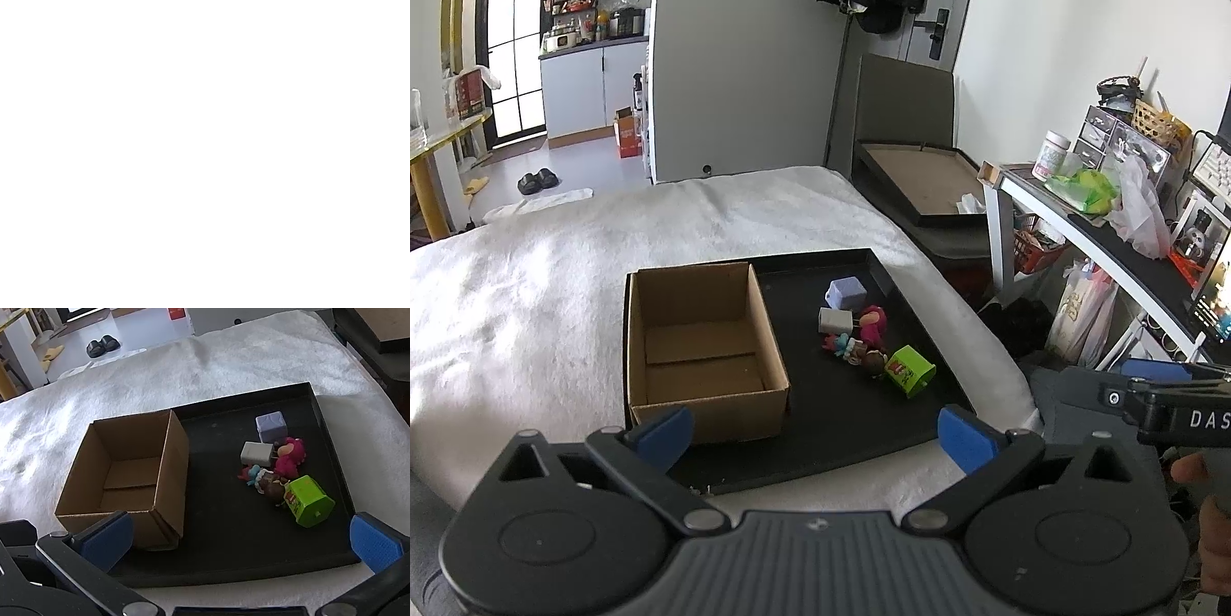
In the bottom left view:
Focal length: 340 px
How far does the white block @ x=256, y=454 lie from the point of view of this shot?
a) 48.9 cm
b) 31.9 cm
a)
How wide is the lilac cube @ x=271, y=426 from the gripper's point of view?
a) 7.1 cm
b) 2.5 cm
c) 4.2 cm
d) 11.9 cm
c)
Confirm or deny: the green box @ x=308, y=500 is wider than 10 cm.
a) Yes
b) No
b)
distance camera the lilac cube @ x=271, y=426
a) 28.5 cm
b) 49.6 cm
b)
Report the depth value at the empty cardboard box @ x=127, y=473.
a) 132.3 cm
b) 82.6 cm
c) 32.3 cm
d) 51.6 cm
d)
